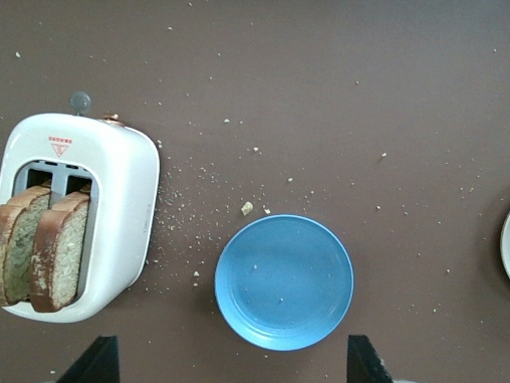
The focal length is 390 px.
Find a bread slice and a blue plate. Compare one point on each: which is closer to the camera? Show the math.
Bread slice: at (61, 226), depth: about 34.7 cm
Blue plate: at (285, 271), depth: about 56.9 cm
Depths: 34.7 < 56.9
Closer to the camera: bread slice
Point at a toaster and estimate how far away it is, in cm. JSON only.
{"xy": [77, 151], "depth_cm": 39.6}
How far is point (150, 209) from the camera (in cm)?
53.4
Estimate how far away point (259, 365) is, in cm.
58.5
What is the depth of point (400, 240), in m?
0.576
